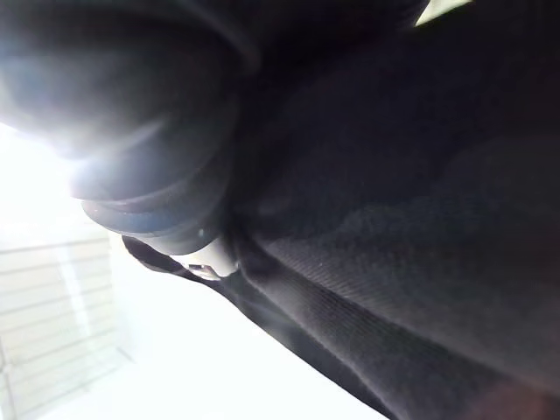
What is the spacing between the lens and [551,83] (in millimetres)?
51

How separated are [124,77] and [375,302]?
0.069m

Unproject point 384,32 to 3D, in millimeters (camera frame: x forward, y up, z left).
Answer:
(67, 48, -29)

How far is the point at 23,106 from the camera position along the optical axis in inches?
1.70

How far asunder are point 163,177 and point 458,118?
69 millimetres

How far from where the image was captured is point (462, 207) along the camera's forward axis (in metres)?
0.056

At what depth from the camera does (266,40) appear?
0.234 feet

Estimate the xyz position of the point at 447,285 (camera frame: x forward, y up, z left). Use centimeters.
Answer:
(5.5, -1.3, -3.6)

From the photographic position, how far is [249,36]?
0.062 m

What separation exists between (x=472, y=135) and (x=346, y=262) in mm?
40

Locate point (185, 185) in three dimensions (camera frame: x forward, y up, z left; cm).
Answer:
(6.7, 0.9, 2.2)

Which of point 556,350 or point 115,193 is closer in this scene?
point 556,350

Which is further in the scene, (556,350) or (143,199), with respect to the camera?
(143,199)

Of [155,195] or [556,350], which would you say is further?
[155,195]

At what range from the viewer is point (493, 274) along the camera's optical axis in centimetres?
5.1

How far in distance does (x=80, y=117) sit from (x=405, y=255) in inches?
2.81

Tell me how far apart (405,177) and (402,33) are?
1.37 inches

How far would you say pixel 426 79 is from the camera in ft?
0.204

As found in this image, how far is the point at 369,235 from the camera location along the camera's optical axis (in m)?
0.064

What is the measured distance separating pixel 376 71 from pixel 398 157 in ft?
0.075

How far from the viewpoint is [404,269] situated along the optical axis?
0.194 ft
